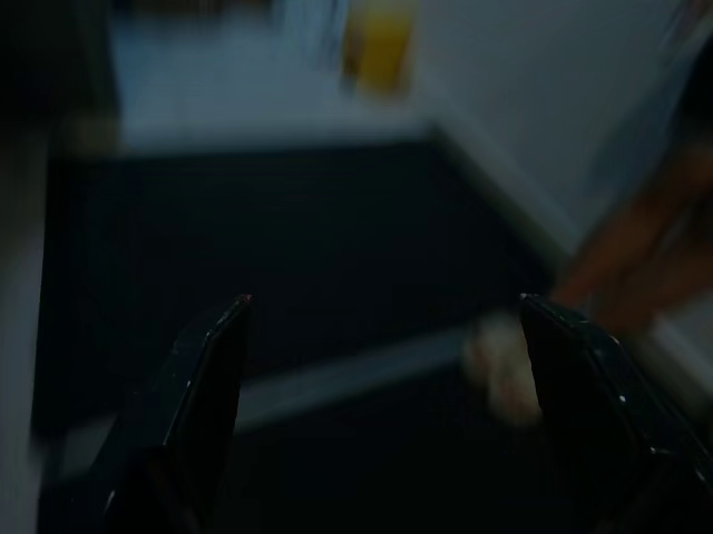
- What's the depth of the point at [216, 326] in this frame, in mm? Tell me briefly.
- The point at [216, 326] sits 87 millimetres from the camera.
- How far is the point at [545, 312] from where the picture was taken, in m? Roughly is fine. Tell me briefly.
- The camera sees the point at [545, 312] at a depth of 0.10 metres.
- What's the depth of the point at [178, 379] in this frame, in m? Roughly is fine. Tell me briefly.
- The distance between the lens and the point at [178, 379] is 0.07 metres.
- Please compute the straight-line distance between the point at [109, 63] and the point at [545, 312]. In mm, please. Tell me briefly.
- Between the point at [109, 63] and the point at [545, 312], the distance is 976 millimetres.
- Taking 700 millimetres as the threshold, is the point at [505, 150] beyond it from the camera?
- yes
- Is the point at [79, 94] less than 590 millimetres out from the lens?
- no
